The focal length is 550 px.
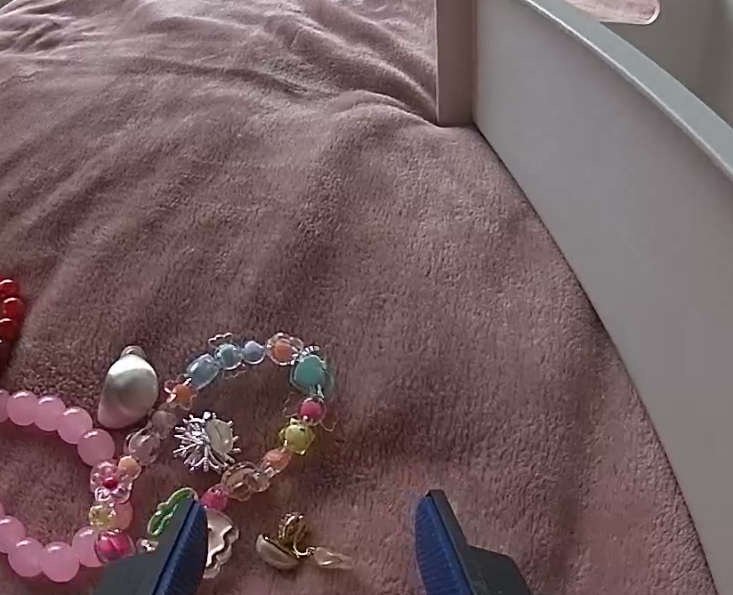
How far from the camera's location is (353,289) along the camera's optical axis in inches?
7.63

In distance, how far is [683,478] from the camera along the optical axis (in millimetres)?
144

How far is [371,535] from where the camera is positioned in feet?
0.46

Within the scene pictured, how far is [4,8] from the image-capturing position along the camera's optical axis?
0.42m

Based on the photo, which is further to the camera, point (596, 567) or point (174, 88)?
point (174, 88)

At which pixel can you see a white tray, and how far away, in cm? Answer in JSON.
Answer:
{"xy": [716, 238], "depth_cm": 11.1}

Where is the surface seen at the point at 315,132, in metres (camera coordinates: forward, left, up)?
(0.250, 0.023, 0.078)

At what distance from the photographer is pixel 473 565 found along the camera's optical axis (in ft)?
0.28

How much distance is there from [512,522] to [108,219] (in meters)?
0.19

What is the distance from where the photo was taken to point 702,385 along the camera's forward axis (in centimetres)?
13.0

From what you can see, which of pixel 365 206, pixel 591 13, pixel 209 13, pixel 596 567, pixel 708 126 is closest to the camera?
pixel 708 126

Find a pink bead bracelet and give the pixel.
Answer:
(22,496)

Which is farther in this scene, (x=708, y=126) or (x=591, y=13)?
(x=591, y=13)

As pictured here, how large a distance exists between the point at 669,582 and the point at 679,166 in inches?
4.54

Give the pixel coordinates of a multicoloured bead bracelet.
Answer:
[262, 416]

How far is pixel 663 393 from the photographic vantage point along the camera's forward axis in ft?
0.50

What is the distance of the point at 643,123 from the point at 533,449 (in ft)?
0.33

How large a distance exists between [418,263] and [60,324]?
0.442 feet

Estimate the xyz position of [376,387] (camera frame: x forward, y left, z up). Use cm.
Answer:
(16.9, -0.3, -2.8)

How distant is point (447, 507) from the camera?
0.349ft
